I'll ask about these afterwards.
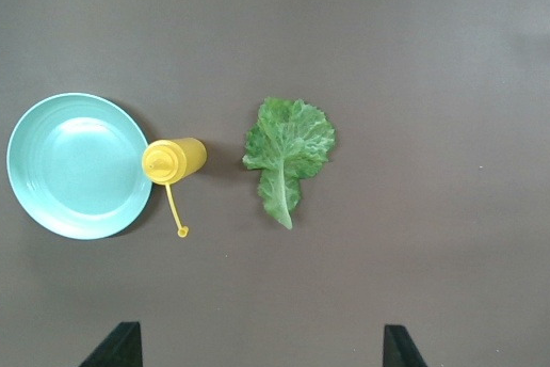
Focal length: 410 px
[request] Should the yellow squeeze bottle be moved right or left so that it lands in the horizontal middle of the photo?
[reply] right
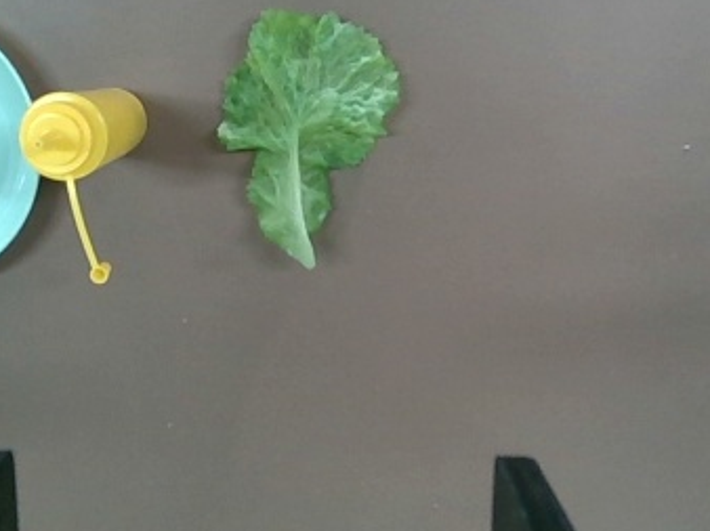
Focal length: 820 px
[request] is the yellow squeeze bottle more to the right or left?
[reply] left
